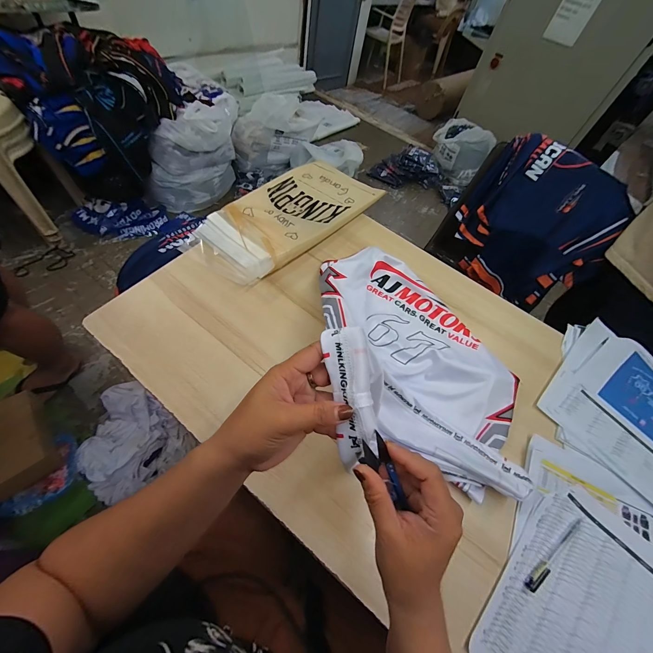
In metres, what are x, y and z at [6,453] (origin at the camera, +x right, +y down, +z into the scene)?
(-0.849, 0.339, 0.774)

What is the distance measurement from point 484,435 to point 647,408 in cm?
33.0

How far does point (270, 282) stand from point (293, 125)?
1.581m

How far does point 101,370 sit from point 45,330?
275 mm

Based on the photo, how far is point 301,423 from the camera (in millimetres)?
225

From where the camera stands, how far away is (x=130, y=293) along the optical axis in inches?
21.32

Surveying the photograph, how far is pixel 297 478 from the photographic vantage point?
418mm

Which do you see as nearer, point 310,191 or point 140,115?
point 310,191

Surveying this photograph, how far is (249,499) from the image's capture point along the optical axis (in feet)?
1.507

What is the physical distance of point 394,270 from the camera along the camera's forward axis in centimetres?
60.8

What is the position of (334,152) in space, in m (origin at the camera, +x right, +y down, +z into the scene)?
(0.050, -1.142, 1.912)

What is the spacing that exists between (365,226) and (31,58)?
1429 millimetres

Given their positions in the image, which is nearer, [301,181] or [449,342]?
[449,342]

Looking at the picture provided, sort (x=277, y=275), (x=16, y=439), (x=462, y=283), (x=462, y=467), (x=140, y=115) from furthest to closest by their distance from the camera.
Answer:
(x=140, y=115), (x=16, y=439), (x=462, y=283), (x=277, y=275), (x=462, y=467)

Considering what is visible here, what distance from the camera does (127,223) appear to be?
146.1 cm

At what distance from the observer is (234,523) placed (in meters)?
0.440

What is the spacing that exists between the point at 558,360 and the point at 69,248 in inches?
74.37

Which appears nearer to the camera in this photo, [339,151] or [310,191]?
[310,191]

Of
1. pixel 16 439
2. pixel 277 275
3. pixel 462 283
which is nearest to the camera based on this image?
pixel 277 275

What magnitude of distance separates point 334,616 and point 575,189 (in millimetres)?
1128

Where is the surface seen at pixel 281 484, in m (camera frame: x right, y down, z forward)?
(-0.064, 0.224, 0.414)

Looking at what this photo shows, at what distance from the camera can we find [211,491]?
9.35 inches

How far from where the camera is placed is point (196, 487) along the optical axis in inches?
9.20
